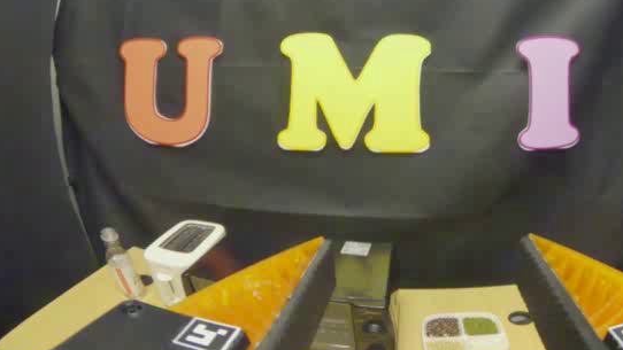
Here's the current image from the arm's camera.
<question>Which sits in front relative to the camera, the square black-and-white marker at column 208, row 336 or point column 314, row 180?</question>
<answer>the square black-and-white marker at column 208, row 336</answer>
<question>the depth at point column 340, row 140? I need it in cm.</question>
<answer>approx. 84.5 cm</answer>
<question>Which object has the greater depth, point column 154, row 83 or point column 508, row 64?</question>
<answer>point column 154, row 83</answer>
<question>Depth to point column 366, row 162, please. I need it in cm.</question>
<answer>approx. 84.2 cm</answer>
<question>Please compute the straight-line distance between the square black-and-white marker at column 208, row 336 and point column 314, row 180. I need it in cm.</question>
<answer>approx. 79.4 cm</answer>
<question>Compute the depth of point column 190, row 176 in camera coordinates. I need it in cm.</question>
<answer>approx. 93.5 cm</answer>
